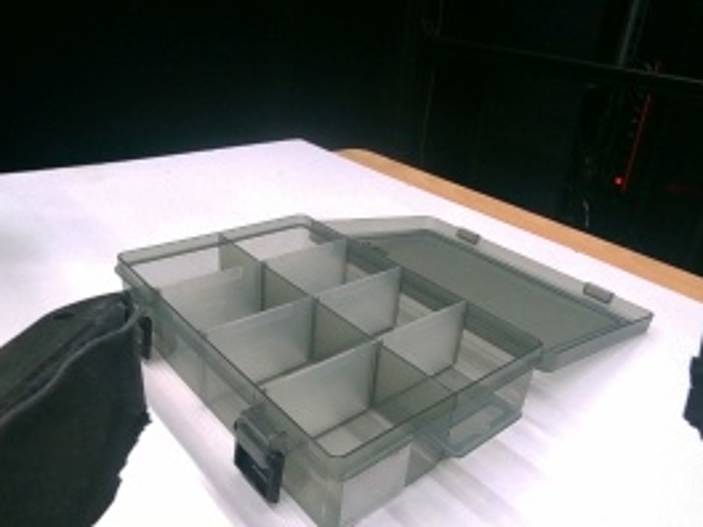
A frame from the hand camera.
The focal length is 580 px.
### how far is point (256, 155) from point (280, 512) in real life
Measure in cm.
50.5 centimeters.

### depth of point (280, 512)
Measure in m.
0.224 meters.

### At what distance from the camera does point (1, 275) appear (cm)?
37.9 centimeters.

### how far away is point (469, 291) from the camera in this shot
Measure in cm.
39.5 centimeters.

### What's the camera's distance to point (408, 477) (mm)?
236 millimeters.

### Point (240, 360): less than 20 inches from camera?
Yes.

